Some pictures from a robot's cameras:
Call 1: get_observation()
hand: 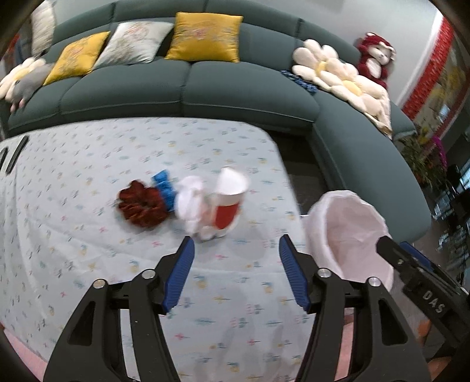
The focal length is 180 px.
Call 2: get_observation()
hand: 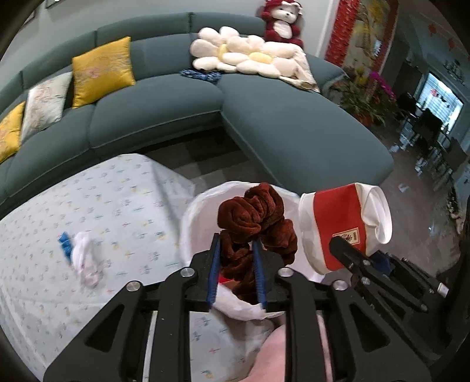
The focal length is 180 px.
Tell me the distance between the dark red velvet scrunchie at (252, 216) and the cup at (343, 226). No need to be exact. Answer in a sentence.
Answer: The distance of the dark red velvet scrunchie at (252, 216) from the cup at (343, 226) is about 0.08 meters.
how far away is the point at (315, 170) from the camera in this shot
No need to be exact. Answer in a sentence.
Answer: The z-distance from the camera to the point at (315, 170) is 0.54 meters.
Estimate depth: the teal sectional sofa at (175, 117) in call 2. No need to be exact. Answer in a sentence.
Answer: The camera is separated from the teal sectional sofa at (175, 117) in call 2 by 0.75 meters.
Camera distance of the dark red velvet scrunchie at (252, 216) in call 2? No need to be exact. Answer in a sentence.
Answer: The dark red velvet scrunchie at (252, 216) in call 2 is at a depth of 0.11 meters.
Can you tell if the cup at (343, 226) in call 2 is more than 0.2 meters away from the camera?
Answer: No.
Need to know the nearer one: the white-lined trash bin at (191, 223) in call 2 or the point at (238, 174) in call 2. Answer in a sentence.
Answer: Depth-wise, of the white-lined trash bin at (191, 223) in call 2 and the point at (238, 174) in call 2, the nearer is the white-lined trash bin at (191, 223) in call 2.
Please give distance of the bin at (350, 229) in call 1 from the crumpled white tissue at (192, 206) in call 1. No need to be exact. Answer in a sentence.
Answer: A string stretched from the bin at (350, 229) in call 1 to the crumpled white tissue at (192, 206) in call 1 would measure 0.40 meters.
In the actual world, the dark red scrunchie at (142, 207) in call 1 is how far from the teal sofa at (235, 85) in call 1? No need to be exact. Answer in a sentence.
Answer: Going straight from the dark red scrunchie at (142, 207) in call 1 to the teal sofa at (235, 85) in call 1 covers 0.70 meters.
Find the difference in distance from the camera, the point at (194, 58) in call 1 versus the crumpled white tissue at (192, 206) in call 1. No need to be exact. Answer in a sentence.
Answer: The depth offset of the point at (194, 58) in call 1 relative to the crumpled white tissue at (192, 206) in call 1 is 0.57 meters.
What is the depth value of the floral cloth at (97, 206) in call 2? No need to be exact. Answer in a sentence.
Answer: The floral cloth at (97, 206) in call 2 appears at a camera distance of 0.31 meters.
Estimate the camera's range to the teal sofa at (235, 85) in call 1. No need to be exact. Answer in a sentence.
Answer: Measured from the camera, the teal sofa at (235, 85) in call 1 is 0.72 meters away.
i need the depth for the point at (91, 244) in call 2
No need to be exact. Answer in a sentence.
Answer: Measured from the camera, the point at (91, 244) in call 2 is 0.26 meters away.
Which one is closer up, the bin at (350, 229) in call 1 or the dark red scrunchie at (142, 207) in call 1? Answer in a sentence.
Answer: Of the bin at (350, 229) in call 1 and the dark red scrunchie at (142, 207) in call 1, the lower depth value goes to the dark red scrunchie.
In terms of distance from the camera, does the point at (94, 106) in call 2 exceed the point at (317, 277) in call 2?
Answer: Yes.
